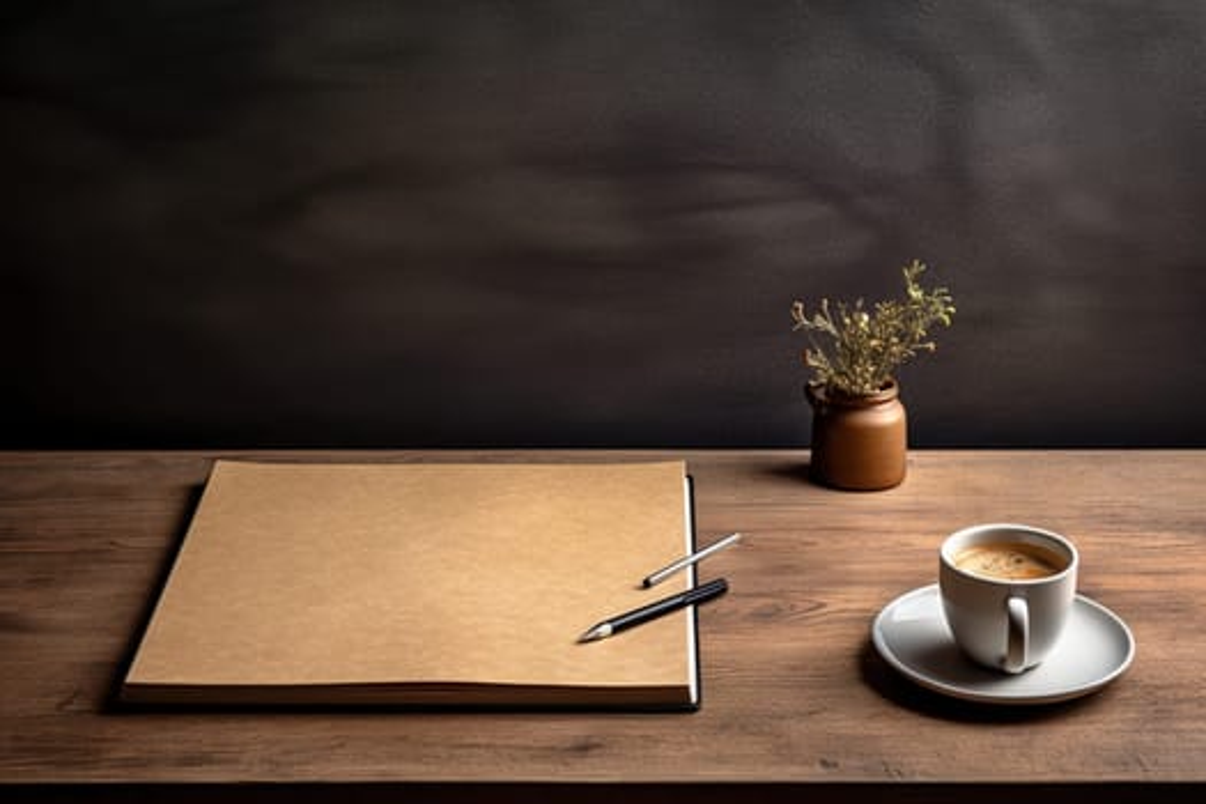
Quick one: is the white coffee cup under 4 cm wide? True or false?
false
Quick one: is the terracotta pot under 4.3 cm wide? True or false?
false
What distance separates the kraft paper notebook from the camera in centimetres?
135 cm or so.
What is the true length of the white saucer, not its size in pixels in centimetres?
Maybe 14 cm.
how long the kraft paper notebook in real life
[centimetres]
Around 31 cm, longest side.
